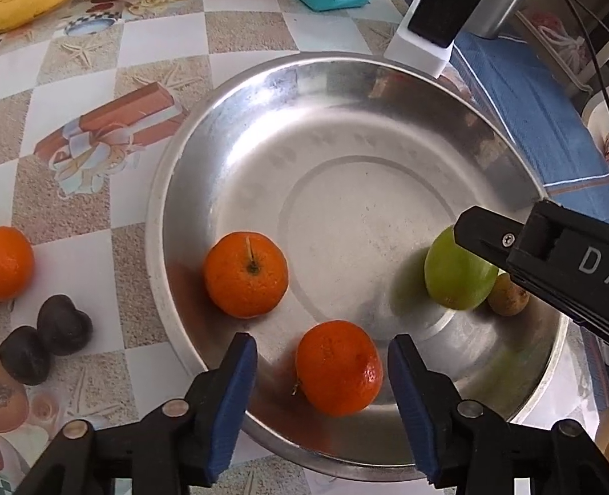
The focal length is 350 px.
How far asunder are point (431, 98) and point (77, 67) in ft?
0.825

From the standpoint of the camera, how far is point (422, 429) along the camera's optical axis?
74 millimetres

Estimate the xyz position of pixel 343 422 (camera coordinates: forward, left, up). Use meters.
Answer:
(0.143, -0.017, -0.078)

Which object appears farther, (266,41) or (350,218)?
(266,41)

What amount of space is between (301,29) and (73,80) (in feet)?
0.590

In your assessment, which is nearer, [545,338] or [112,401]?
[112,401]

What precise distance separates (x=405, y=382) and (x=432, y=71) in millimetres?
249

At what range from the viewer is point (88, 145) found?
0.172m

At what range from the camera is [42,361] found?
0.119m

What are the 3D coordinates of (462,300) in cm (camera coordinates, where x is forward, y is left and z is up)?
(15.4, -7.5, -2.5)

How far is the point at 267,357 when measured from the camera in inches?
6.06

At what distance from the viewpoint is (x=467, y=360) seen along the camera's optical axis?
174 millimetres

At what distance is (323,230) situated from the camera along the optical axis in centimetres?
18.5

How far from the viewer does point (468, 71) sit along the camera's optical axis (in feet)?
0.919

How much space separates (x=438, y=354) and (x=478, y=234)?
7.7cm

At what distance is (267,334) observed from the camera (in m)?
0.158

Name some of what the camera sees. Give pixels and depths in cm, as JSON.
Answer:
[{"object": "orange", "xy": [338, 374], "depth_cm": 12.5}, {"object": "steel bowl", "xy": [210, 143], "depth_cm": 16.6}]

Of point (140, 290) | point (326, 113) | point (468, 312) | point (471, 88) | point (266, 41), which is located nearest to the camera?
point (140, 290)
